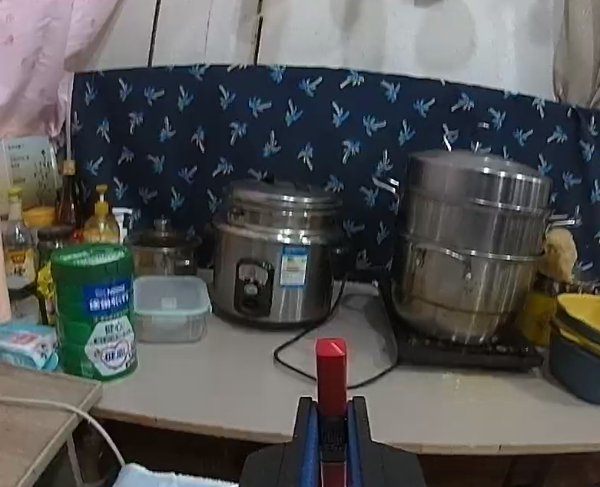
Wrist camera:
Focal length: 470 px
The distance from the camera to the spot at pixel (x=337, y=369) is 4 inches.
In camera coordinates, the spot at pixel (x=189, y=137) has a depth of 43 inches.
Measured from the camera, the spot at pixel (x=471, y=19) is 43 inches away.
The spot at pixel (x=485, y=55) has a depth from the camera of 44 inches.
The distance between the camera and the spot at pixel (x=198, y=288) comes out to 35 inches.
